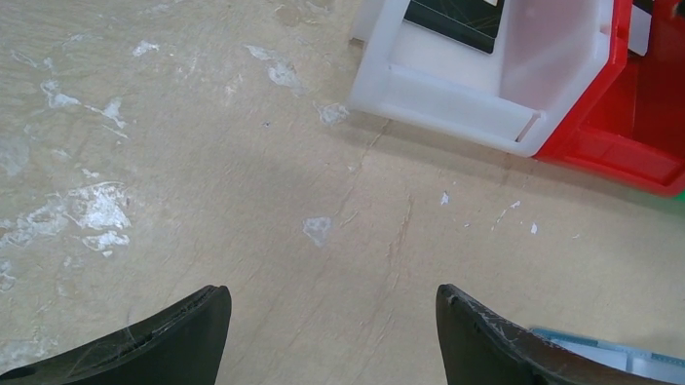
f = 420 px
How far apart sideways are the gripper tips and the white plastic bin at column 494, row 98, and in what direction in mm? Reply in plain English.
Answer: Maybe 85 mm to the right.
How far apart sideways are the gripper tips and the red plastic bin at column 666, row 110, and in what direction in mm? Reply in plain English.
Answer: Maybe 226 mm to the right.
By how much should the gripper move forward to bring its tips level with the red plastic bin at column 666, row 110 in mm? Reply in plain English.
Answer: I'd say 171 mm.
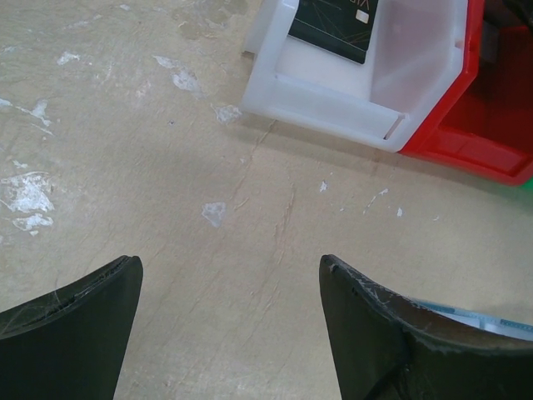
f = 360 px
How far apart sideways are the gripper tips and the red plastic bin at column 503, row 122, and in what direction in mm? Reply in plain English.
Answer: Maybe 220 mm to the right.
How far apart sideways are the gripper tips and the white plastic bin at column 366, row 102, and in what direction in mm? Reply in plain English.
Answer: Maybe 84 mm to the right.
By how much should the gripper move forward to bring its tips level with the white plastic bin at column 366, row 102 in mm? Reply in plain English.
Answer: I'd say 121 mm.
